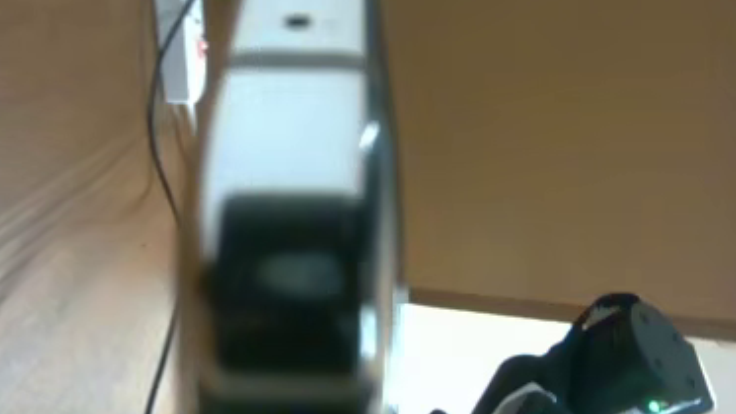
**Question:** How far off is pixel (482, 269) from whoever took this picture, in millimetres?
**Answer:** 1020

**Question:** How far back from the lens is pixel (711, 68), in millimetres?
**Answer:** 872

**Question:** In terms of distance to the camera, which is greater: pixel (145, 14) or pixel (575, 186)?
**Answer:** pixel (575, 186)

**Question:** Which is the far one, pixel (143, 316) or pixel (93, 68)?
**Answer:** pixel (143, 316)

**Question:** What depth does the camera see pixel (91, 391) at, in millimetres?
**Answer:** 452

